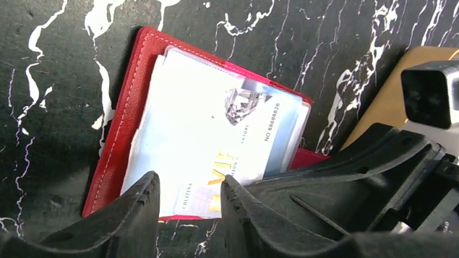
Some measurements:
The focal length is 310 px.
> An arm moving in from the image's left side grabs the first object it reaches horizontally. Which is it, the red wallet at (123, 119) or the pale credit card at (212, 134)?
the red wallet
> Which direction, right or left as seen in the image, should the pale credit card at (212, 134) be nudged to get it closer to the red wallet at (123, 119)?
left
